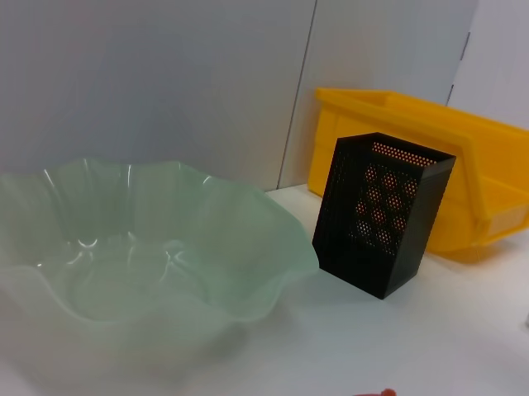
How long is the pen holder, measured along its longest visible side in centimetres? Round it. 13cm
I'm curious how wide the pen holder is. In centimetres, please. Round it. 9cm
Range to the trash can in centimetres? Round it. 48cm
